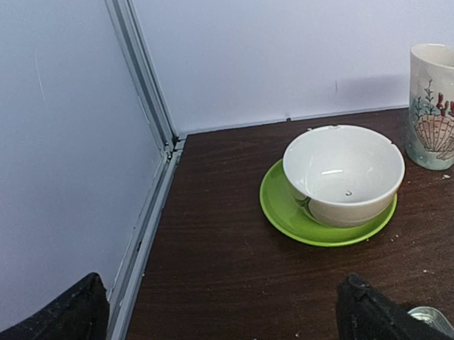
If the robot kept only the right half of the image, would the white bowl at (343,170) still be visible?
1. no
2. yes
=> 2. yes
Would packing the shell-print mug away shrink the tally of items right of the gripper in the camera's view?
1. no
2. yes
=> 2. yes
Suppose the lens faces north horizontally: is the shell-print mug more to the west or east of the image centre?
1. west
2. east
=> 2. east
